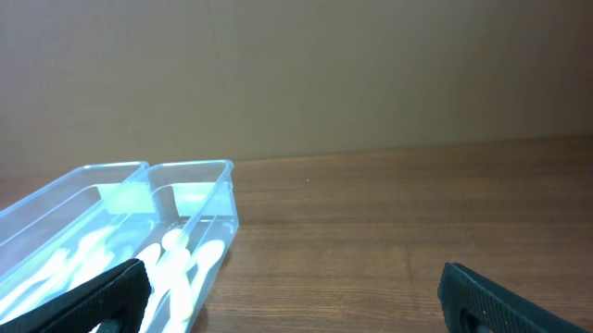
Operator: Tell the distance of the fingers tips to the white spoon seen at column 54, row 263. Answer in cm. Number only.
Robot: 44.8
Operator: Measured only along the gripper's pointing direction, how far away from the fingertips is the container seen at column 161, row 220, in cm? Number only.
Robot: 32.0
Operator: I need to center on the container seen at column 161, row 220. Shift left or right?
Robot: left
